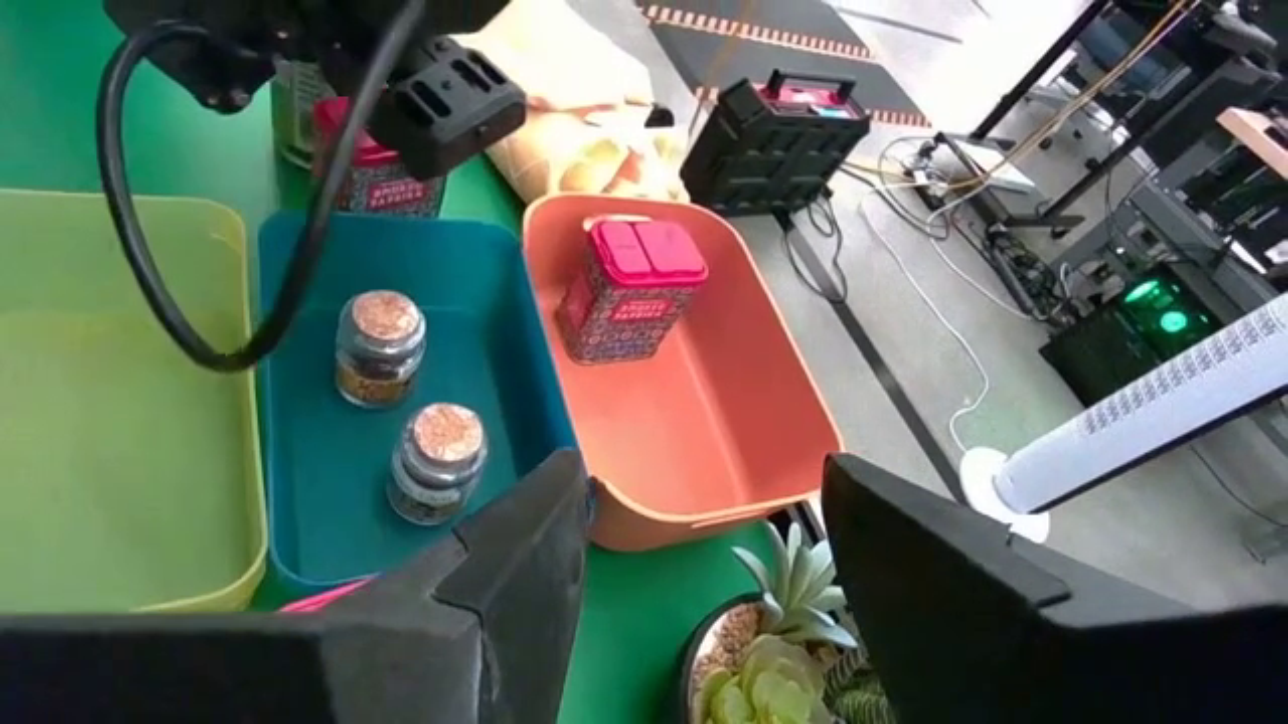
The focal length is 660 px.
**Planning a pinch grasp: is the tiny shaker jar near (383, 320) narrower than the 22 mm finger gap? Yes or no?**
No.

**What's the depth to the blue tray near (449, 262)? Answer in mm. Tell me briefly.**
367 mm, roughly.

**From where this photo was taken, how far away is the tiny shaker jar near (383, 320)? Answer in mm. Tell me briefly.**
302 mm.

